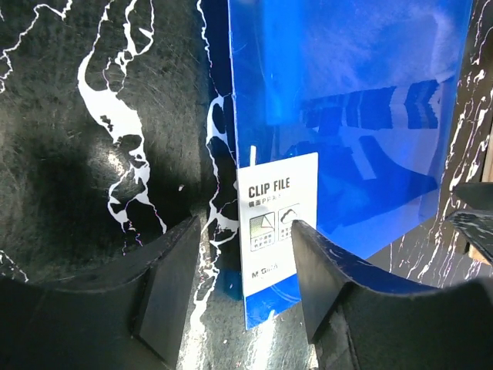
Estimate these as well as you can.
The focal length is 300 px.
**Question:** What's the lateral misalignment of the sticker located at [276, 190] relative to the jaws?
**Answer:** 1.7 cm right.

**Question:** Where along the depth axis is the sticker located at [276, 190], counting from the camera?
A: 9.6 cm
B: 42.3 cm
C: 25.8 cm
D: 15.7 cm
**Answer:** D

